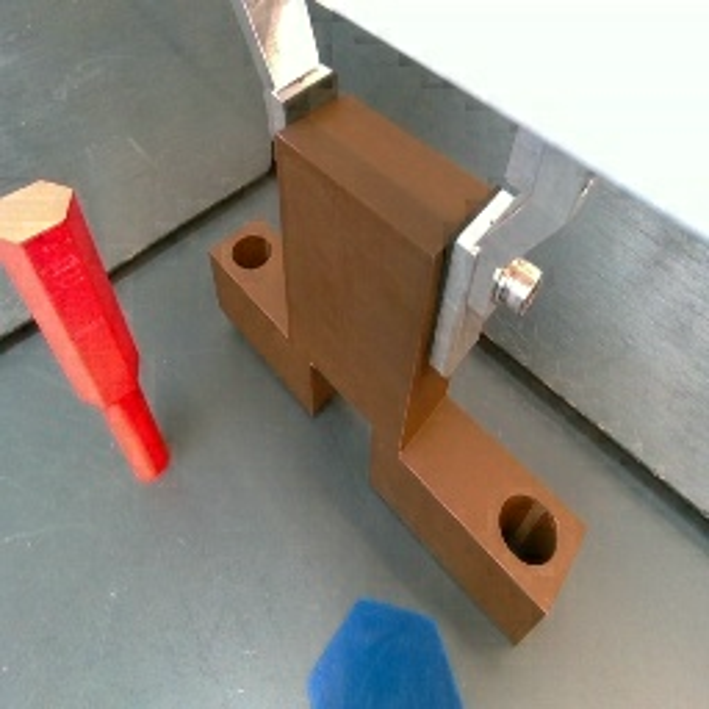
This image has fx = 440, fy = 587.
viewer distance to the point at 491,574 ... 157 millimetres.
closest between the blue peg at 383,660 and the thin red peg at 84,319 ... The blue peg.
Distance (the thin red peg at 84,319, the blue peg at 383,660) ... 119 millimetres.
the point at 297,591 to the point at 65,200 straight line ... 126 millimetres.
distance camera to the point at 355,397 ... 176 millimetres.
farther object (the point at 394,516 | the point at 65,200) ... The point at 394,516.
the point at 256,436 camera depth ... 201 millimetres.
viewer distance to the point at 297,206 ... 149 millimetres.
